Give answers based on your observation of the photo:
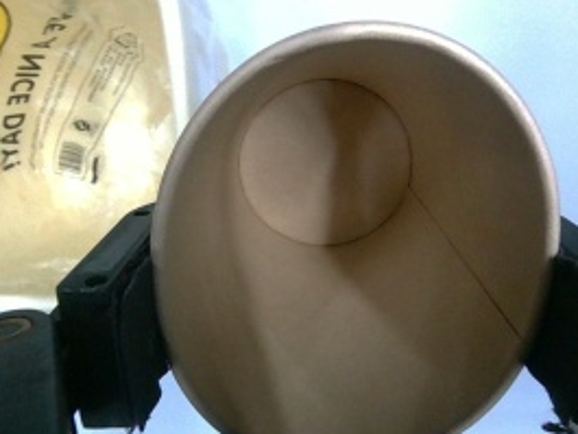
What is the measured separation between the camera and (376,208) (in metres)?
0.145

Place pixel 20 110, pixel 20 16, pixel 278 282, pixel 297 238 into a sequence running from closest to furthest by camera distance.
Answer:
pixel 278 282 < pixel 297 238 < pixel 20 16 < pixel 20 110

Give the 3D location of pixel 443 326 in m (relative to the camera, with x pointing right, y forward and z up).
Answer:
(0.031, 0.093, -0.021)

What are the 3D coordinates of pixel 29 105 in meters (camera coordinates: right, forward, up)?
(-0.170, 0.311, 0.073)

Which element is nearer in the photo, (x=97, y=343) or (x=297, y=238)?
(x=97, y=343)

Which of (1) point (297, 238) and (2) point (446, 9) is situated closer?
(1) point (297, 238)

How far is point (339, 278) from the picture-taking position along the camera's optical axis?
0.132 meters

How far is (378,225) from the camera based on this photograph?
0.148 meters

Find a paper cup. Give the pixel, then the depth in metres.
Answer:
[356,238], 0.152 metres

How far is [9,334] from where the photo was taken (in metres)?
0.065

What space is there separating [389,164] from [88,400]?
9.8cm

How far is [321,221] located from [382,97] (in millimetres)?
45

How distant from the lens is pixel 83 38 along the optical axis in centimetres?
29.1

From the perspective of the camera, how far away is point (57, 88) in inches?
12.35

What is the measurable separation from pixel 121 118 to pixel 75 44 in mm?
60

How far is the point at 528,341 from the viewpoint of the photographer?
7.7 centimetres

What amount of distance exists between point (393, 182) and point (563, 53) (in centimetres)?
26.3

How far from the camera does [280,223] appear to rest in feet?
0.499
